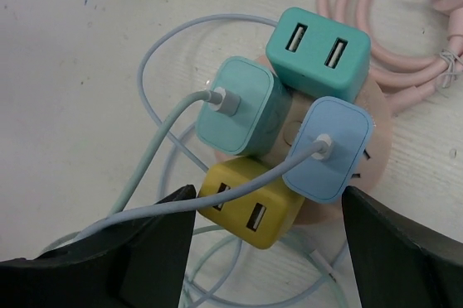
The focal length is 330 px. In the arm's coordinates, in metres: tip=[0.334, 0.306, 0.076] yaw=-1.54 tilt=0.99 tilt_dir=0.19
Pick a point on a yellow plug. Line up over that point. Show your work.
Yellow plug: at (259, 217)
Where the gripper would land: (269, 195)
Gap right in the image ≈ 0.001 m
Gap up in the image ≈ -0.009 m
Image right, in the arm's axes = (cos(yaw), sin(yaw)) = (cos(-1.54), sin(-1.54)) = (0.031, -1.000)
Image up, in the arm's axes = (-sin(yaw), cos(yaw)) = (1.000, 0.031)
Move = gap right · image right + gap up · image up = 0.001 · (0.031, -1.000) + (-0.009) · (1.000, 0.031) = (-0.009, -0.001) m
New position = tip + move = (0.334, 0.306) + (-0.009, -0.001) = (0.325, 0.305) m
Length of the move = √((-0.009)² + (-0.001)²) = 0.009 m
Lined up before moving (within 0.02 m)? 0.009 < 0.02, so yes
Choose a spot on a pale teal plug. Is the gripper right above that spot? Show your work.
Pale teal plug: at (318, 55)
Where the gripper would land: (269, 195)
Gap right in the image ≈ 0.025 m
Gap up in the image ≈ 0.056 m
Image right, in the arm's axes = (cos(yaw), sin(yaw)) = (cos(-1.54), sin(-1.54)) = (0.031, -1.000)
Image up, in the arm's axes = (-sin(yaw), cos(yaw)) = (1.000, 0.031)
Move = gap right · image right + gap up · image up = 0.025 · (0.031, -1.000) + 0.056 · (1.000, 0.031) = (0.057, -0.023) m
New position = tip + move = (0.334, 0.306) + (0.057, -0.023) = (0.391, 0.283) m
Length of the move = √(0.057² + (-0.023)²) = 0.061 m
Lined up (within 0.02 m)? 0.061 ≥ 0.02, so no
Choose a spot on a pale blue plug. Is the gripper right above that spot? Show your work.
Pale blue plug: at (247, 133)
Where the gripper would land: (269, 195)
Gap right in the image ≈ -0.004 m
Gap up in the image ≈ 0.025 m
Image right, in the arm's axes = (cos(yaw), sin(yaw)) = (cos(-1.54), sin(-1.54)) = (0.031, -1.000)
Image up, in the arm's axes = (-sin(yaw), cos(yaw)) = (1.000, 0.031)
Move = gap right · image right + gap up · image up = -0.004 · (0.031, -1.000) + 0.025 · (1.000, 0.031) = (0.025, 0.005) m
New position = tip + move = (0.334, 0.306) + (0.025, 0.005) = (0.359, 0.311) m
Length of the move = √(0.025² + 0.005²) = 0.025 m
Lined up (within 0.02 m)? 0.025 ≥ 0.02, so no
